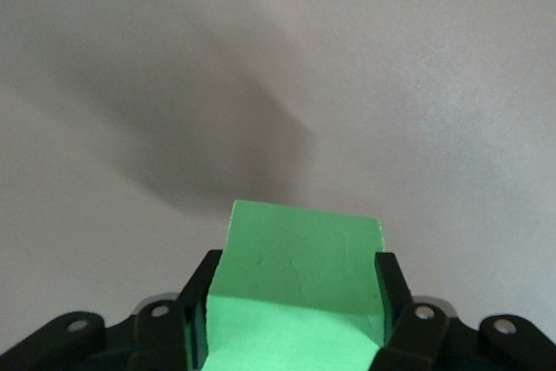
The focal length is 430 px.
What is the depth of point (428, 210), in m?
0.26
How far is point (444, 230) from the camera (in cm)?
26.6
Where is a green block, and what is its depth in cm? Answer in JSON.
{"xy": [296, 309], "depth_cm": 12.8}
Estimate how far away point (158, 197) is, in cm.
23.7
